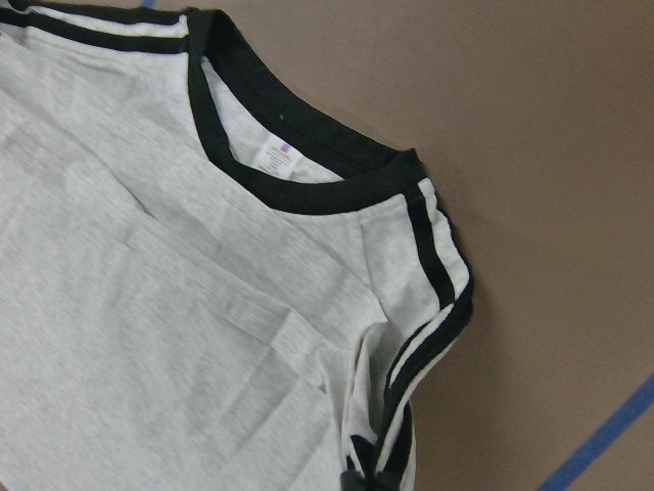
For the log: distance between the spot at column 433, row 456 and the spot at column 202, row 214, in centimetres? About 21.5 cm apart.
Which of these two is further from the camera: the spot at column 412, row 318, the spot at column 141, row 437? The spot at column 141, row 437, it's more distant.
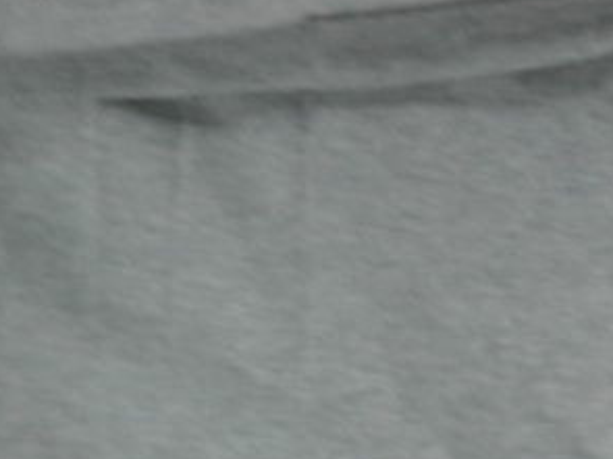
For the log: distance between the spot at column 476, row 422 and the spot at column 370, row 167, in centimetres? About 8.4 cm apart.
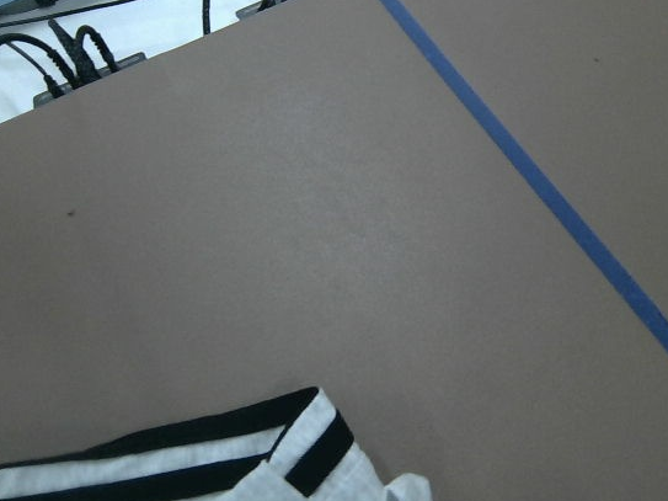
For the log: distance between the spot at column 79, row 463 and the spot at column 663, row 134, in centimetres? About 31.5 cm apart.
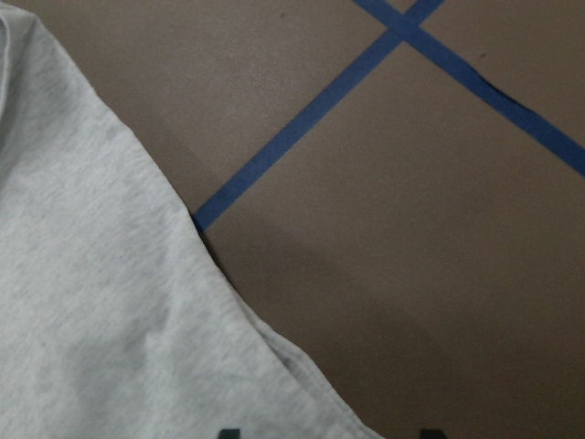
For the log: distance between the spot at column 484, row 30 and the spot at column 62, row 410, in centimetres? About 25.8 cm apart.
